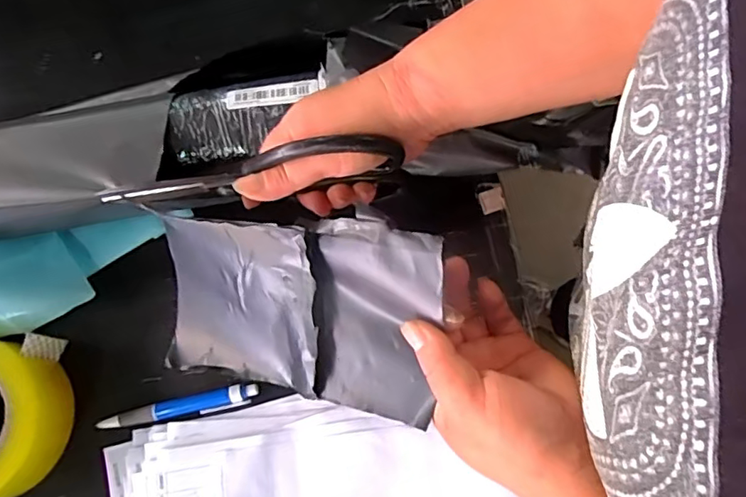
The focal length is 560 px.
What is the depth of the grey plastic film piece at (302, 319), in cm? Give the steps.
Edges: (177, 317), (443, 317)
Actual size across the view ≈ 16.5 cm
Apparent size = 443 - 177 = 266 px
Distance = focal length × actual size / apparent size = 560 × 16.5 / 266 = 34.7 cm
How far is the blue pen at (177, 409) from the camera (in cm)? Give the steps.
Edges: (96, 428), (259, 390)
Actual size across the view ≈ 13.3 cm
Apparent size = √((259 - 96)² + (428 - 390)²) = 167 px
Distance = focal length × actual size / apparent size = 560 × 13.3 / 167 = 44.6 cm
